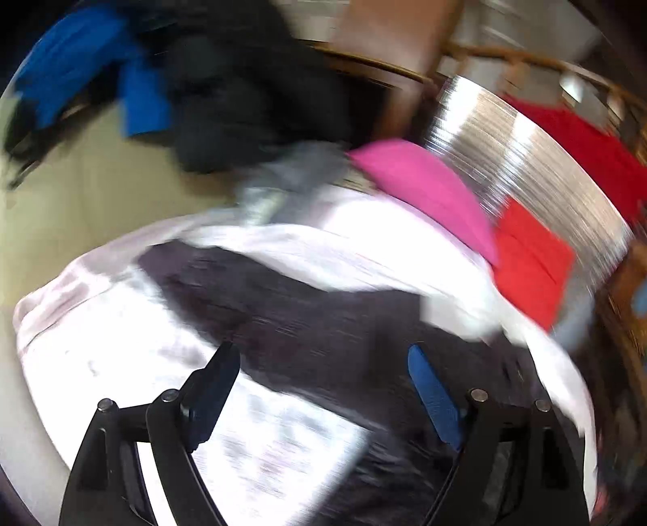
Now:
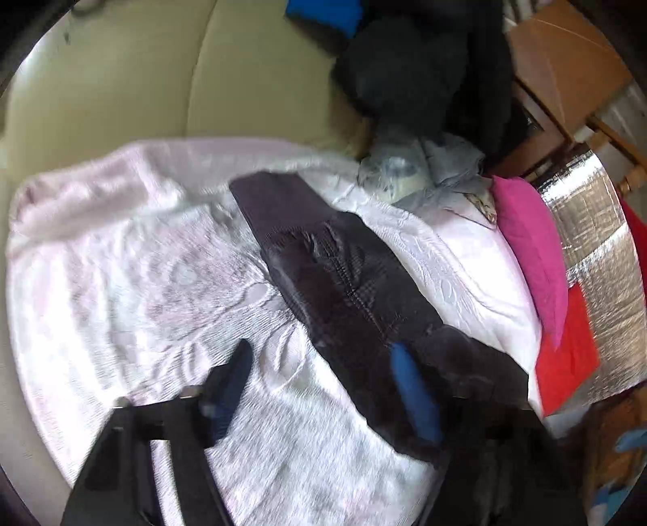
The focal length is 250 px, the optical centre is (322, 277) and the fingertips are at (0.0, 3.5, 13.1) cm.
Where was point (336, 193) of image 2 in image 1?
[208, 238]
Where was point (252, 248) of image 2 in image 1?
[156, 293]
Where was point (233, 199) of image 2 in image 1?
[139, 270]
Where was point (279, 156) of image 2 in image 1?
[160, 232]
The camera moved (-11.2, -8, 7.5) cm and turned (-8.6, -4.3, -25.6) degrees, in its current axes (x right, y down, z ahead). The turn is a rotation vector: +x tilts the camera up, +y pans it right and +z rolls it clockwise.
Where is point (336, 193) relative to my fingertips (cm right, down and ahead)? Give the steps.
In image 1: (208, 238)
Lens distortion: too large to triangulate
Depth ≈ 26.9 cm
Right of the camera ≈ 1.6 cm
Down from the camera ≈ -9.5 cm
From the fingertips = (right, down, depth) - fingertips = (1.6, -9.5, 26.9) - (0.0, 3.5, 13.1) = (1.6, -13.0, 13.8) cm
Would closing now pinch that exact spot? no
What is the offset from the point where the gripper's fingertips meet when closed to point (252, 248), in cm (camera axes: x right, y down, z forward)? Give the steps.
In image 1: (156, 293)
Lens distortion: too large to triangulate
Depth ≈ 17.9 cm
Right of the camera ≈ -5.2 cm
Down from the camera ≈ -2.2 cm
From the fingertips = (right, down, depth) - fingertips = (-5.2, -2.2, 17.9) - (0.0, 3.5, 13.1) = (-5.2, -5.7, 4.8) cm
Would closing now pinch that exact spot? no
